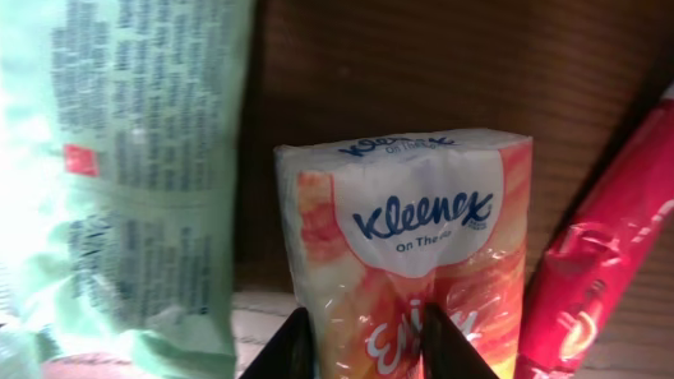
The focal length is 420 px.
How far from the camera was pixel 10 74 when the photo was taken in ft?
0.210

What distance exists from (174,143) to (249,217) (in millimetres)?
31

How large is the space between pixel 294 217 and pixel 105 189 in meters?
0.032

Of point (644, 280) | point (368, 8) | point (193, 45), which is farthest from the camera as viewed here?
point (644, 280)

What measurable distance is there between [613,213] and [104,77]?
126 mm

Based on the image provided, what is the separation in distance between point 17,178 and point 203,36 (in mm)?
37

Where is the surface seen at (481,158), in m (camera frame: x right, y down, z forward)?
(0.030, -0.006, 0.083)

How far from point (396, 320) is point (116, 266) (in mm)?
54

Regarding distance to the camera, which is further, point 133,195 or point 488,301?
point 488,301

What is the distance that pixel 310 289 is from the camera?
80mm

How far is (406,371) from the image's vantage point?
8.7 centimetres

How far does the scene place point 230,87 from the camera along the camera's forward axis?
7.6 cm

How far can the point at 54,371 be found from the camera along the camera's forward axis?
0.100m

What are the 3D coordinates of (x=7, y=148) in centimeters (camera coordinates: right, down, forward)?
(-5.1, -0.6, 6.7)

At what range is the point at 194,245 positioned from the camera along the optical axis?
8.1 centimetres

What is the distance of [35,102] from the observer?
0.066m

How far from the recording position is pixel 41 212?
0.234 feet

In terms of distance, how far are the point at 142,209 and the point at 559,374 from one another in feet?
0.410

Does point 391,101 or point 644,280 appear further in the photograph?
point 644,280

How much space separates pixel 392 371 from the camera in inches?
3.35

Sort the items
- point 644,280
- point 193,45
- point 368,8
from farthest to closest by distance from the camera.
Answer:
point 644,280 → point 368,8 → point 193,45

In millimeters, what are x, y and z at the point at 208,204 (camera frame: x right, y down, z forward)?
(-24, 3, 80)

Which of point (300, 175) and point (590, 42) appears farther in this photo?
point (590, 42)
